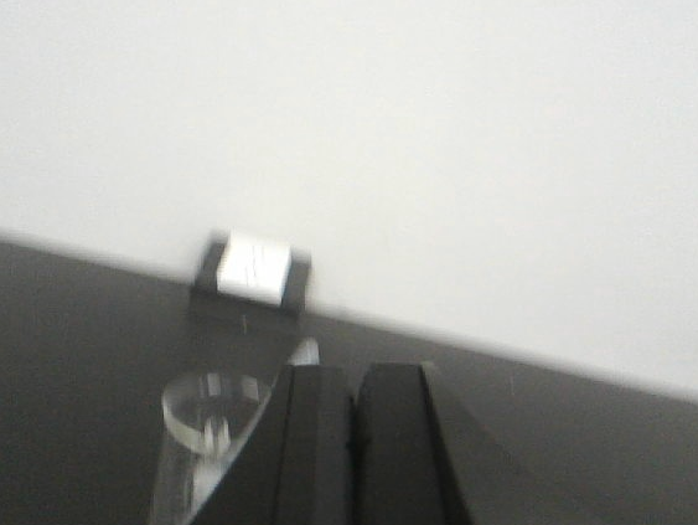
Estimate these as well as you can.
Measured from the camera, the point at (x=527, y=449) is 62.0 centimeters away.
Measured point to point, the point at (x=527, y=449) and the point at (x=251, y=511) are 59.7 centimeters apart.
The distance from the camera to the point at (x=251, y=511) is 7.7 centimeters.
